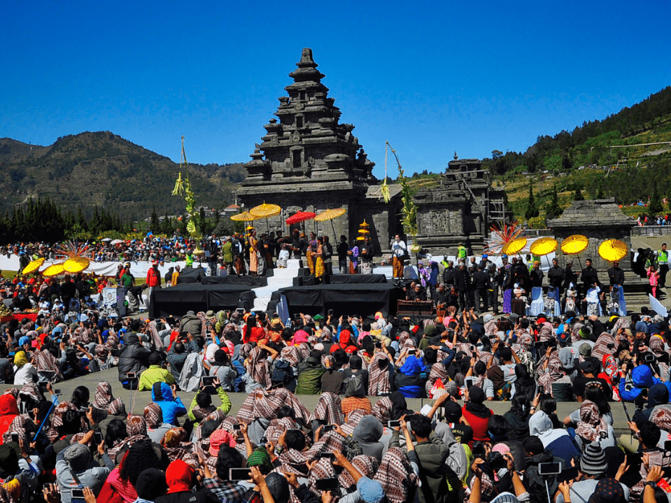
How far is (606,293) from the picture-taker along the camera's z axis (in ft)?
68.6

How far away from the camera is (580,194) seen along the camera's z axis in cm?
7197

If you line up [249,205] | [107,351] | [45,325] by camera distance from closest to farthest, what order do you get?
[107,351] → [45,325] → [249,205]

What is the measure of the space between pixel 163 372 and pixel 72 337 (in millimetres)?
7214

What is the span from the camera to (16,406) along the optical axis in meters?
8.68

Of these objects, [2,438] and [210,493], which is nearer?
[210,493]

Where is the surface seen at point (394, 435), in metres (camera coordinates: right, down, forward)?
(0.66, 2.05, 7.42)

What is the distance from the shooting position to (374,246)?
3754cm

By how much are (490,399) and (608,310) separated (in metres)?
10.5

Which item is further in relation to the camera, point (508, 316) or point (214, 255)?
point (214, 255)

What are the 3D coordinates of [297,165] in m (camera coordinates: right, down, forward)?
(-2.24, -5.00, 38.40)

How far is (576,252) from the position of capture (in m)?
20.6

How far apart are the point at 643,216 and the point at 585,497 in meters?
62.6

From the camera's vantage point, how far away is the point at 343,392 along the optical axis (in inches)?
410

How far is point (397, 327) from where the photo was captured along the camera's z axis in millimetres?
16227

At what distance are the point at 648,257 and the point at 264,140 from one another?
23.2 m

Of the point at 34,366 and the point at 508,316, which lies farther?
the point at 508,316

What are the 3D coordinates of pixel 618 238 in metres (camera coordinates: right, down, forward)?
(8.96, -0.40, 21.48)

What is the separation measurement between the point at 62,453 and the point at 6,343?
10302 mm

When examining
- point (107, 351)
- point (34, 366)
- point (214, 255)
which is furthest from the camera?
point (214, 255)

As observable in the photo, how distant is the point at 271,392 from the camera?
904 cm

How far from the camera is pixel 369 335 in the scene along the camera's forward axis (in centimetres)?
1345

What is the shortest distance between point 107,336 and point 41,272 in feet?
40.3
